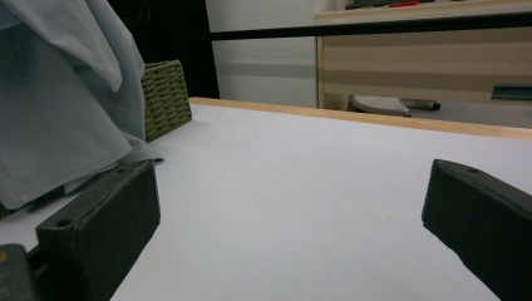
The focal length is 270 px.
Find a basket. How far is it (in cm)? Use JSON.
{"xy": [167, 112], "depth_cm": 50.3}
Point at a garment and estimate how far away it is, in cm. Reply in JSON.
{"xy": [73, 64], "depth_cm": 32.8}
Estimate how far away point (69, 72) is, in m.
0.32
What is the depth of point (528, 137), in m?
0.38
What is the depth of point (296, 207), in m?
0.29
